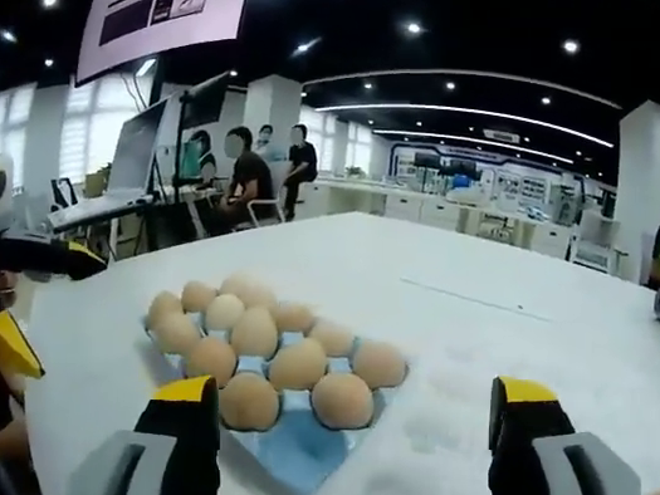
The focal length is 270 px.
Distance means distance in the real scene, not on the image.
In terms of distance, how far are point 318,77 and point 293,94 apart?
558 millimetres

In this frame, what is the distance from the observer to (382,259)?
0.567 meters

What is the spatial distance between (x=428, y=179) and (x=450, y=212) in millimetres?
3024

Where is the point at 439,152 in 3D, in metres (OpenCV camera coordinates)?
(2.399, -2.157, 5.312)

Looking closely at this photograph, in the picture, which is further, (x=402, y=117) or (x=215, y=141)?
(x=402, y=117)

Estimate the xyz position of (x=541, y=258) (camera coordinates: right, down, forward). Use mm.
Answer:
(699, 28, 679)

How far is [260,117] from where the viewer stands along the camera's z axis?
12.862 feet

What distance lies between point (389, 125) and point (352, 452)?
609.4 centimetres

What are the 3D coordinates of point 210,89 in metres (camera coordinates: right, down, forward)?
(-0.802, -1.032, 1.389)

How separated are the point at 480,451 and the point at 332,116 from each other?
6344mm

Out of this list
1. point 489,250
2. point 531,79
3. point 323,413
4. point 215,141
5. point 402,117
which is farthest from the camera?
point 402,117

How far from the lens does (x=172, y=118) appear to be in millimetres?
3581

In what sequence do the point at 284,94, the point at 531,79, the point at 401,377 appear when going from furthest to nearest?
the point at 284,94 > the point at 531,79 > the point at 401,377

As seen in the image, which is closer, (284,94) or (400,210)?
(400,210)

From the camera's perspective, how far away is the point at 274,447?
120 millimetres

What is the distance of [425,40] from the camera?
8.251 ft

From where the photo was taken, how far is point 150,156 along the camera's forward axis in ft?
1.593

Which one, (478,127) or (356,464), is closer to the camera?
(356,464)

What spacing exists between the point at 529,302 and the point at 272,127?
392.4cm

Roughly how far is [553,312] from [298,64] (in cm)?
468.1

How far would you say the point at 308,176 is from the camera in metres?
3.621

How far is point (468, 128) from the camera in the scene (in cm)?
473.9

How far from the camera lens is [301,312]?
9.15 inches
